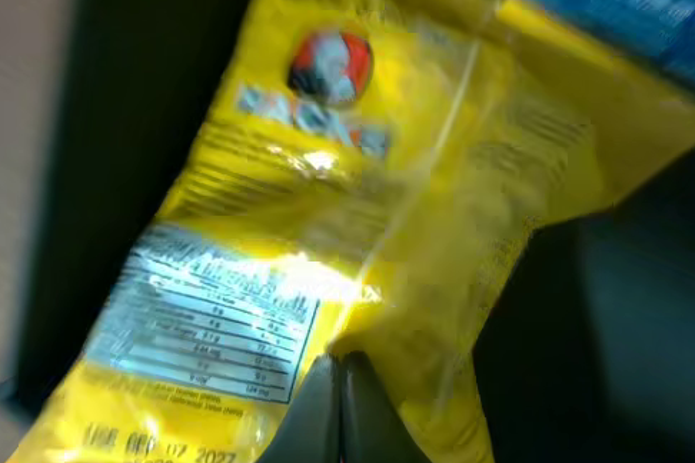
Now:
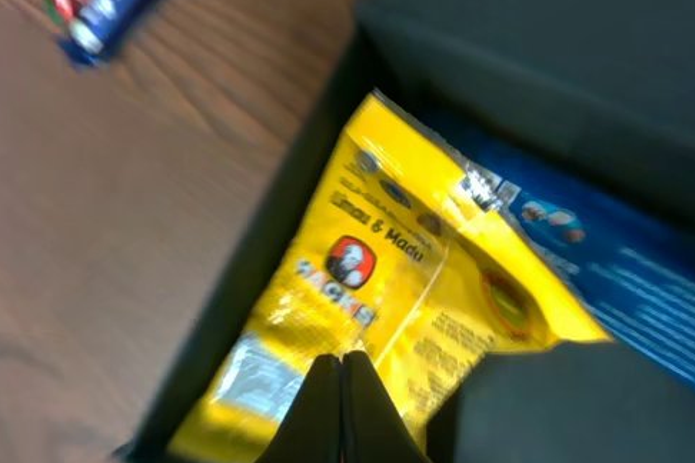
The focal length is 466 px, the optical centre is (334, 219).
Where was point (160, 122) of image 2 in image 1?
out of view
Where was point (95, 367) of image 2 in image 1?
[7, 274]
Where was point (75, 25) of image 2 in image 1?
out of view
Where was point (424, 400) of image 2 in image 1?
[492, 231]
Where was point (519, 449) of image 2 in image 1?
[615, 287]
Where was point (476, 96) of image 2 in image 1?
out of view
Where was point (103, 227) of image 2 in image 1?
out of view
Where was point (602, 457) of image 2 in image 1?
out of view
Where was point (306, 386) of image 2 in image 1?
on the gripper
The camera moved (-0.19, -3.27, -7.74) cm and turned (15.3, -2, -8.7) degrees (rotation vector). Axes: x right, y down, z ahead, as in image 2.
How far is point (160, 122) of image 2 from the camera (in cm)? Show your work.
Match in image 1: out of view, so can't triangulate
Estimated depth ≈ 28.2 cm
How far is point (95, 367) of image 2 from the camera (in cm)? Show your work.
Match in image 1: (7, 274)
Lens distortion: small
With the camera's turn undone = (7, 274) rotated by (-15.3, 2, 8.7) degrees = (0, 352)
Parallax in x = 0 − 95 = -95 px
Pixels from centre = 0 − 334 = -334 px
Depth = (focal length × move right − pixels from centre × move ahead) / parallax = (466 × (-0.19) − (-334) × (-7.74)) / (-95) = (-88.54 − 2585.16) / (-95) = -2673.7 / (-95) = 28.1 cm
